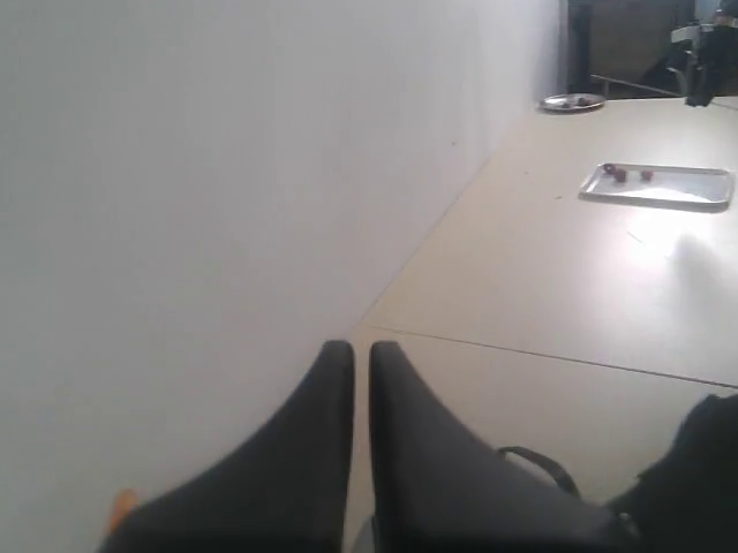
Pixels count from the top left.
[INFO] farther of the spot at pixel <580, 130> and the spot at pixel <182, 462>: the spot at pixel <580, 130>
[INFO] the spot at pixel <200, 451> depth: 51 centimetres
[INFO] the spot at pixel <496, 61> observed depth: 104 centimetres
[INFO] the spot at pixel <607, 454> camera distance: 50 centimetres
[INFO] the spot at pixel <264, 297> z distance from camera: 56 centimetres
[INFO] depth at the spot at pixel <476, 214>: 95 centimetres
